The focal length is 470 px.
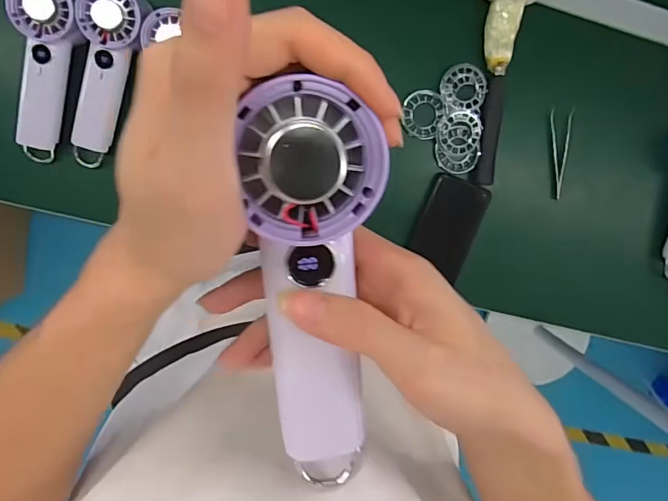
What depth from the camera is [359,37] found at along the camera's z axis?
0.706 metres

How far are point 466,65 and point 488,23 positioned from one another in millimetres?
54

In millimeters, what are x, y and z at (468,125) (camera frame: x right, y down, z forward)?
(167, -157, 577)

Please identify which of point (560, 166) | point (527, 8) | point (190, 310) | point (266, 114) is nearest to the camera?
point (266, 114)

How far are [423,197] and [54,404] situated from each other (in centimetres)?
46.7

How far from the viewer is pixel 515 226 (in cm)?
63.3

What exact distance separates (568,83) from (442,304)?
1.638 feet

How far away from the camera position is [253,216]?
17.7cm

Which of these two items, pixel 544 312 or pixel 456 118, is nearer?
pixel 456 118

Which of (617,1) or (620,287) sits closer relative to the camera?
(617,1)

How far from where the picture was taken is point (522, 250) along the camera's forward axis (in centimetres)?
64.4

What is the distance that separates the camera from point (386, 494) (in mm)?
233

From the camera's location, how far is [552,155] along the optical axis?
608 millimetres

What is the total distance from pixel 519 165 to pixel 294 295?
505mm

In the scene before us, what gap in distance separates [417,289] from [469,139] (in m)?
0.427

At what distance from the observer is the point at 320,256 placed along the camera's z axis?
20.0 cm

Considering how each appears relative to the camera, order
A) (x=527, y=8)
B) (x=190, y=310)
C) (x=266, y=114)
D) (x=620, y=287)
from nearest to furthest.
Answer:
(x=266, y=114), (x=190, y=310), (x=527, y=8), (x=620, y=287)

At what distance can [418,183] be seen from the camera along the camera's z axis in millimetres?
592

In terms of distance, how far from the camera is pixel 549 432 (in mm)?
242

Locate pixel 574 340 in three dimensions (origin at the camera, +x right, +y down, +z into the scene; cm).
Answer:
(74.6, 27.5, 148.4)

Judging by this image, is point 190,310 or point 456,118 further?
point 456,118

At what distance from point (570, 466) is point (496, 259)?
0.405 metres

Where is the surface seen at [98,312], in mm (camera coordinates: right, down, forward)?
(-94, 24, 191)
